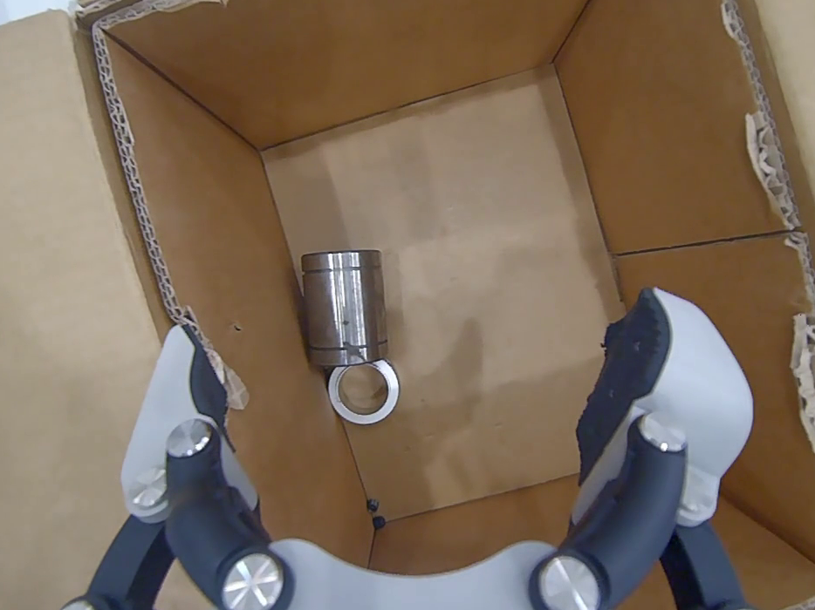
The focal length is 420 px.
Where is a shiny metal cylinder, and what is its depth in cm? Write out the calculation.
Pixel: (344, 289)
Edges: (340, 251), (349, 364)
Size in pixels = √((349 − 340)² + (364 − 251)²) = 113 px
Actual size ≈ 6.8 cm
Distance = focal length × actual size ÷ size in pixels = 420 × 6.8 ÷ 113 = 25.3 cm
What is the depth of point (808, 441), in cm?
15.8
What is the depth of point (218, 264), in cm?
19.0
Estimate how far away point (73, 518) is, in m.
0.139
